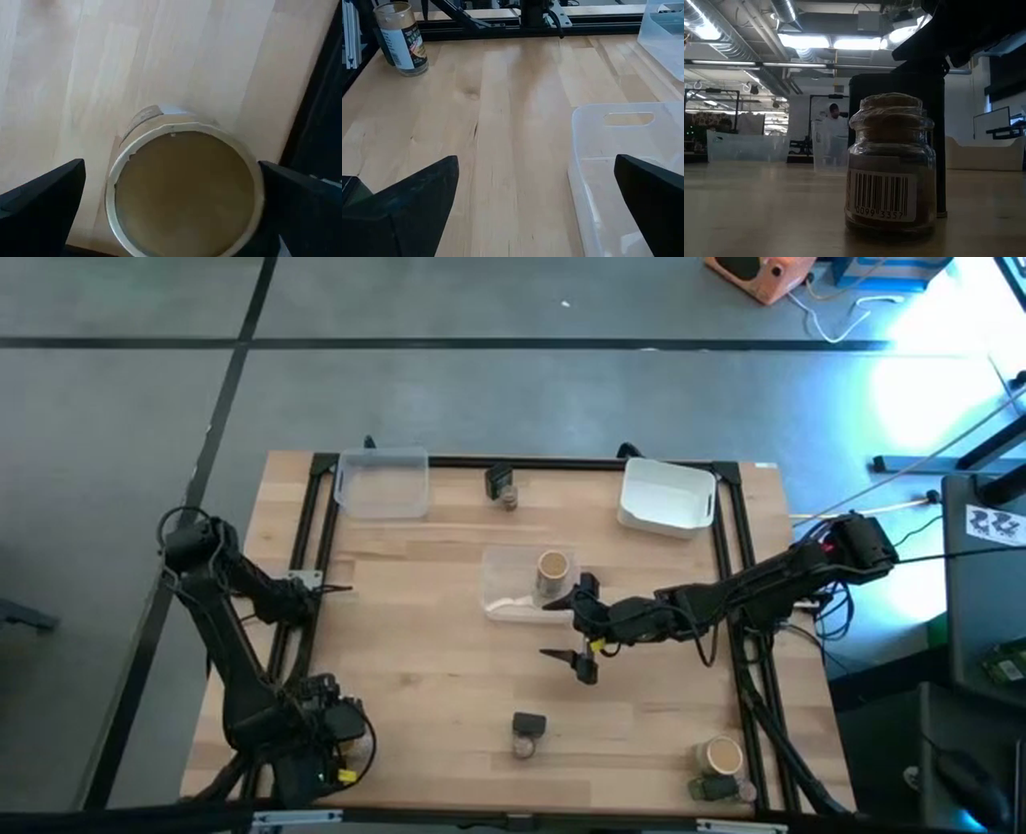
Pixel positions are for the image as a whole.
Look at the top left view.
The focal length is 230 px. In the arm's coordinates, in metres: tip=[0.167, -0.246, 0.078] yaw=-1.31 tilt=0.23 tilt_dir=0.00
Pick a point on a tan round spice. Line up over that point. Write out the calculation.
Tan round spice: pixel (184, 185)
Spot straight below the gripper: (165, 171)
Gap right in the picture ≈ 0.003 m
Gap up in the picture ≈ 0.002 m
Picture right, in the arm's axes = (cos(yaw), sin(yaw)) = (cos(-1.31), sin(-1.31)) = (0.258, -0.966)
Picture up, in the arm's axes = (-sin(yaw), cos(yaw)) = (0.966, 0.258)
Move = gap right × picture right + gap up × picture up = 0.003 × (0.258, -0.966) + 0.002 × (0.966, 0.258) = (0.003, -0.002) m
Goal = tip + move = (0.167, -0.246) + (0.003, -0.002) = (0.170, -0.248) m
Length of the move = √(0.003² + (-0.002)²) = 0.004 m
Already lined up (within 0.02 m)? 0.004 < 0.02, so yes
